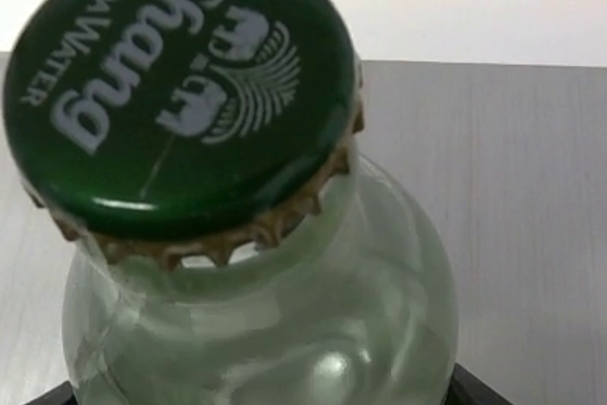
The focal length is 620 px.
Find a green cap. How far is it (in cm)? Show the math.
Location: (180, 89)
Opposite edges: (6, 133), (350, 47)
Size in the image = sqrt((350 - 6)^2 + (133 - 47)^2) = 355 px
Physical size: about 3.5 cm
Depth = focal length * physical size / size in the image = 620 * 3.5 / 355 = 6.1 cm
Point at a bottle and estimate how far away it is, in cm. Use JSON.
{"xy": [260, 320], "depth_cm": 7.9}
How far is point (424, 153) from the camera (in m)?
0.230
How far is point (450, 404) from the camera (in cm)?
11.2
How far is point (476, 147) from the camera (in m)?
0.229
